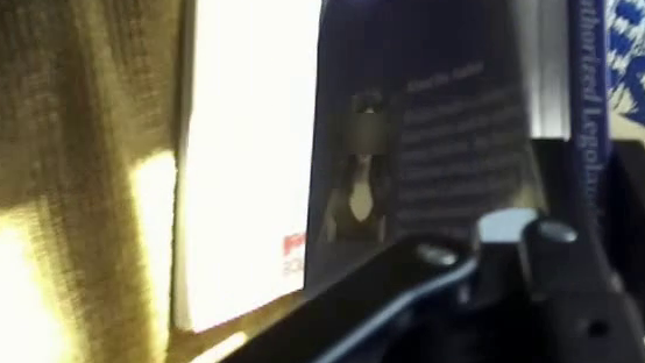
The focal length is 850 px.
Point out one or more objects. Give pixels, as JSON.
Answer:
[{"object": "book", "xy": [432, 71]}]

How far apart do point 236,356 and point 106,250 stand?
230 mm

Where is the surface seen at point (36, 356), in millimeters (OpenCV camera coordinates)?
(-95, 58, 308)

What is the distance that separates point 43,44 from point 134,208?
7.1 cm

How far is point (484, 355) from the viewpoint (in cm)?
12.3

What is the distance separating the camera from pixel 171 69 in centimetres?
33.6

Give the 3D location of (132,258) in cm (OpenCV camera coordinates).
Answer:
(-7.0, 2.8, 33.4)

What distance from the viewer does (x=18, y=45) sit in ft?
0.933

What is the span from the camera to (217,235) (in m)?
0.365

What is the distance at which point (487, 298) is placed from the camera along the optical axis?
120 millimetres

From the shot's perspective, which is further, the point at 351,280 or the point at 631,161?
the point at 631,161

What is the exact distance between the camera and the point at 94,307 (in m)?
0.324

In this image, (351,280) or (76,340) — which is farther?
(76,340)

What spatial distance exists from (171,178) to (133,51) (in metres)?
0.053

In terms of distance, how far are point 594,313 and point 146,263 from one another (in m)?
0.261

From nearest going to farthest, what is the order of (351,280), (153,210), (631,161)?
1. (351,280)
2. (631,161)
3. (153,210)

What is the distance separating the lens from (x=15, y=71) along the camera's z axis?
0.285 m

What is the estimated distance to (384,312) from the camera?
10.8 centimetres
